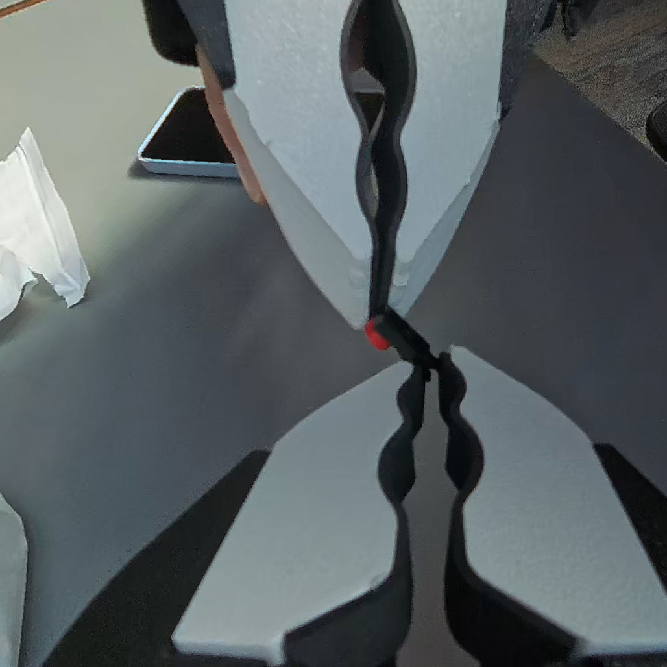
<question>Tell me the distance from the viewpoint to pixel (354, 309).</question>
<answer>Its depth is about 126mm.</answer>
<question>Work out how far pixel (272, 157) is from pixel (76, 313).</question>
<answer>About 240mm.</answer>
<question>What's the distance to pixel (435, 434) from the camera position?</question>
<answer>It's about 214mm away.</answer>
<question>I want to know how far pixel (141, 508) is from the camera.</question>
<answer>237mm.</answer>
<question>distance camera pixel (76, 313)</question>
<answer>Looks like 319mm.</answer>
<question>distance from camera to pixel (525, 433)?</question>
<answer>Its depth is about 92mm.</answer>
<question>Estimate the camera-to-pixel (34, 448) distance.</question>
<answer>It's about 273mm away.</answer>
